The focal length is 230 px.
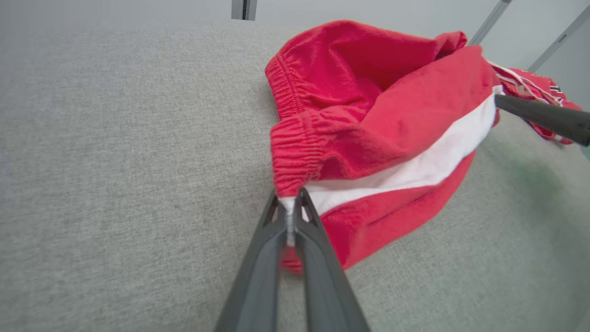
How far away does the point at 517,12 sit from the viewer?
2.843ft

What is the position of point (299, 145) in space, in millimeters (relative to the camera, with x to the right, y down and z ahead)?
(1, -13, 99)

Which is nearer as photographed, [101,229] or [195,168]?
[101,229]

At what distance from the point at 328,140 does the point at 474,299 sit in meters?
0.142

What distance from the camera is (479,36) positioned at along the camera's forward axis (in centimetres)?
94.9

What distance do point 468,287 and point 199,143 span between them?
20.0 cm

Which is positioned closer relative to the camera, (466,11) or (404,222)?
(404,222)

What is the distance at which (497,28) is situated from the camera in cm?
94.4

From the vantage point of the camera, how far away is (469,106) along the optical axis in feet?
0.585

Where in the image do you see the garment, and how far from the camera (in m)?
(392,120), 0.139 m

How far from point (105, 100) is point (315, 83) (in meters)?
0.150

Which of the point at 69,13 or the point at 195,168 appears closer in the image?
the point at 195,168

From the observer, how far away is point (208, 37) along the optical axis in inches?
10.00

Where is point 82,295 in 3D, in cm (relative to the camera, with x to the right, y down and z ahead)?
(-9.0, 5.0, 8.9)

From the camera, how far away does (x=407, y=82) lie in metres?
0.169

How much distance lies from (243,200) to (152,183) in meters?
0.051

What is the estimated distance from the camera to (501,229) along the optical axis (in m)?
0.186

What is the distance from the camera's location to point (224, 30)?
0.919 feet
